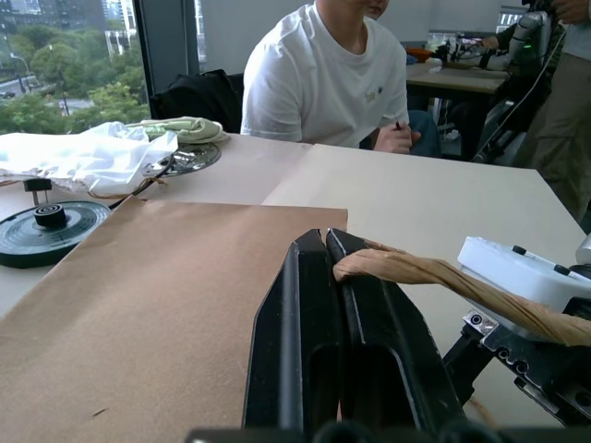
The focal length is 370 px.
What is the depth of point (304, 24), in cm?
77.9
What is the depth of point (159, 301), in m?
0.158
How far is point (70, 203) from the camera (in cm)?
41.2
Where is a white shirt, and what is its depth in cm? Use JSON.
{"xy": [322, 75], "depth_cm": 80.4}
